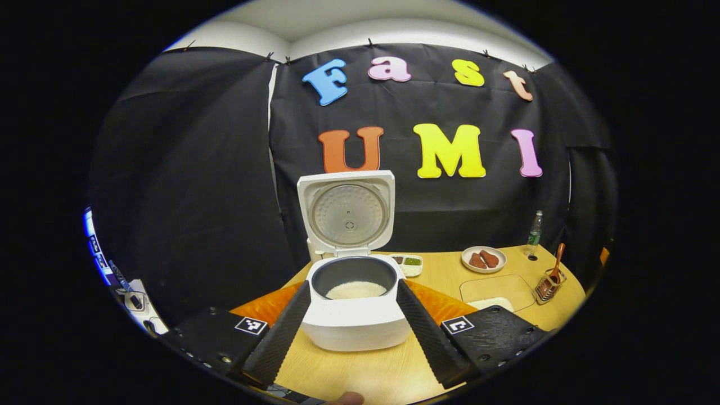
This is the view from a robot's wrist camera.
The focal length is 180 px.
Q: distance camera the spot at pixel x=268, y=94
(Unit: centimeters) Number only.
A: 75.8
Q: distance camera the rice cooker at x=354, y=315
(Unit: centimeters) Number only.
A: 22.6
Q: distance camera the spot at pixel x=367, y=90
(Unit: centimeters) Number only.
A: 76.1
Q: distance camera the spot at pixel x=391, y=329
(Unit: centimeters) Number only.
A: 21.7
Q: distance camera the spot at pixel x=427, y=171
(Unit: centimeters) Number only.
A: 78.9
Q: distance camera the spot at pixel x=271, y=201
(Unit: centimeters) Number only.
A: 87.5
